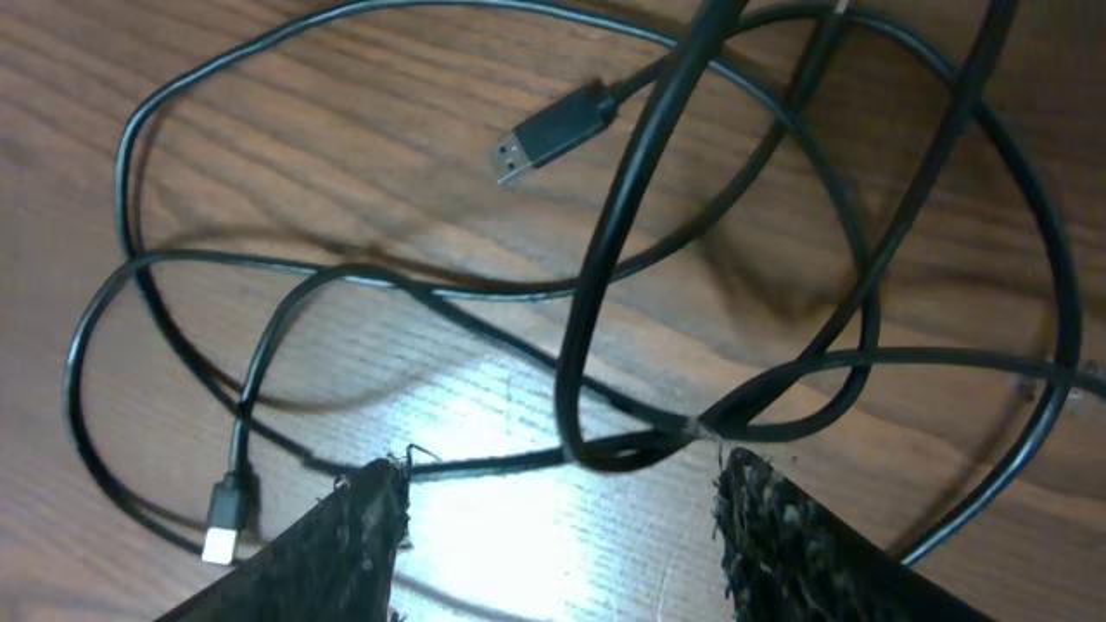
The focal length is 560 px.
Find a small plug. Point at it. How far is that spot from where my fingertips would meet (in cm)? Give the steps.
Where the fingertips would meet: at (546, 513), depth ~ 9.5 cm
Small plug: at (232, 493), depth ~ 22.9 cm
Ahead = object depth - fingertip depth = 22.9 - 9.5 = 13.4 cm
Right of the fingertips ~ -12.9 cm
Down from the fingertips ~ 4.1 cm
Distance = sqrt(ahead**2 + right**2 + down**2) = sqrt(13.4**2 + (-12.9)**2 + 4.1**2) = 19.0 cm
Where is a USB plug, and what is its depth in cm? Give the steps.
Position in the image: (578, 114)
Edges: (493, 166), (612, 96)
Span in pixels = sqrt((612 - 493)**2 + (166 - 96)**2) = 138 px
True span ~ 4.5 cm
Distance from the camera = focal length * true span / span in pixels = 560 * 4.5 / 138 = 18.3 cm
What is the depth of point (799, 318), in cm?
17.7
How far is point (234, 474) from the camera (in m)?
0.230
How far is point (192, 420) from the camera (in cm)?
23.6
